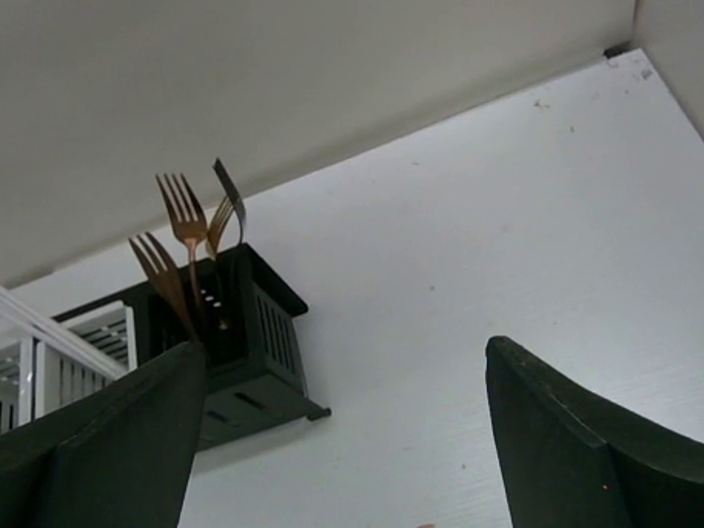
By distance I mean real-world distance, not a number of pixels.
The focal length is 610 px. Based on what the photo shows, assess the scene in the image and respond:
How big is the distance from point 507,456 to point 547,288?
1.304 feet

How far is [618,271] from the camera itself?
0.490 meters

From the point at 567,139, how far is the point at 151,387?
523 millimetres

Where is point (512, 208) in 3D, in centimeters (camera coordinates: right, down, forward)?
(14.4, -5.0, 54.4)

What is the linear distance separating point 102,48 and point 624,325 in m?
0.458

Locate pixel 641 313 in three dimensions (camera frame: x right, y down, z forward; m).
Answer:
(0.228, 0.039, 0.470)

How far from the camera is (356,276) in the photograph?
0.562m

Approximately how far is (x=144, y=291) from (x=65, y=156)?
179 mm

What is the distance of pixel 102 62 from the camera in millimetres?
480

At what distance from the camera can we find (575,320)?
0.483 metres

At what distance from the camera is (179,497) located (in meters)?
0.127

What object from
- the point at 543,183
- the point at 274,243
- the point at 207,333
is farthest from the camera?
the point at 274,243

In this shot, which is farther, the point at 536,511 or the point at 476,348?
the point at 476,348

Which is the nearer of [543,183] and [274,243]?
[543,183]

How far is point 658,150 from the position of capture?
52.5 centimetres

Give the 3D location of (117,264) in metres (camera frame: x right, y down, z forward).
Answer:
(-0.251, 0.000, 0.659)

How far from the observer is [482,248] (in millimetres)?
536

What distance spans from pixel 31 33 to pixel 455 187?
0.366 meters

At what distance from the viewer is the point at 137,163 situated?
582mm

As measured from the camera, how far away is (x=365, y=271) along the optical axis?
0.562m

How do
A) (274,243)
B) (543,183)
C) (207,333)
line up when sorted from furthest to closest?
1. (274,243)
2. (543,183)
3. (207,333)

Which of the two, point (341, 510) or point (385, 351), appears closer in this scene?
point (341, 510)

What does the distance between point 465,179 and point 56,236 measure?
0.425 m
